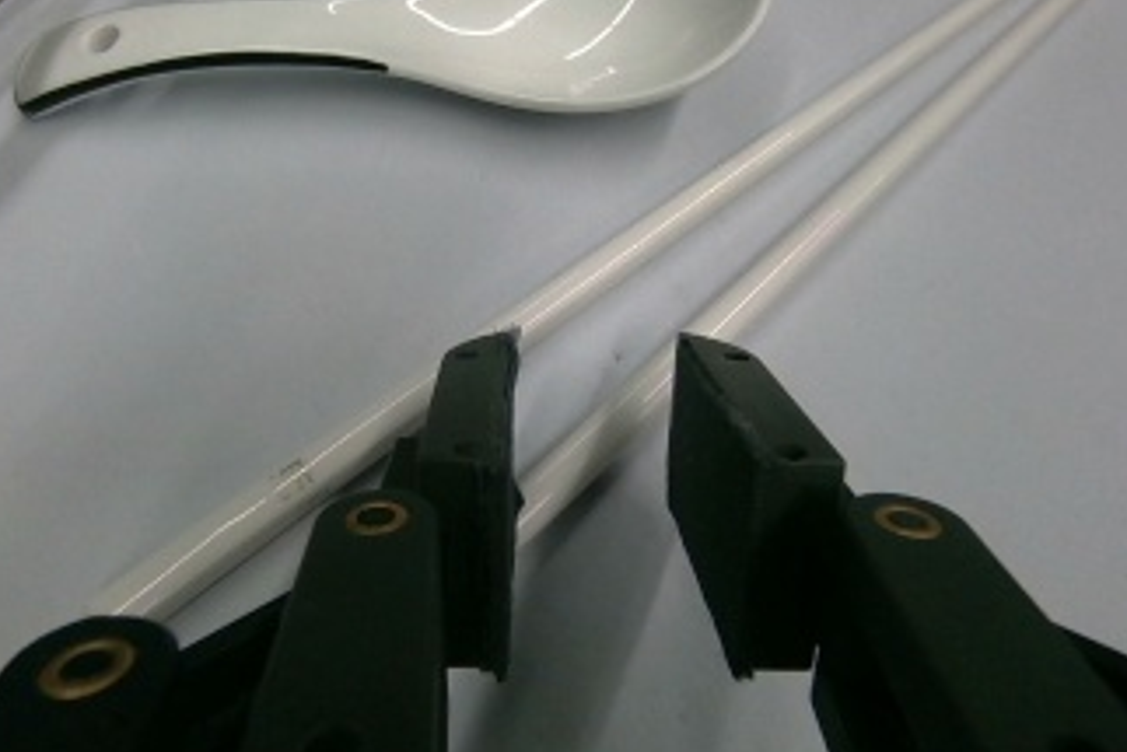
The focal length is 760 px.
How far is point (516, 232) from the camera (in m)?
0.134
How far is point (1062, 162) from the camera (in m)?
0.147
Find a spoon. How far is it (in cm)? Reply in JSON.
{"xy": [582, 29], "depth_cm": 15.0}
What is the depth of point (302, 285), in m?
0.128
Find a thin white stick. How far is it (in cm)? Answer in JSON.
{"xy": [148, 592], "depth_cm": 10.7}
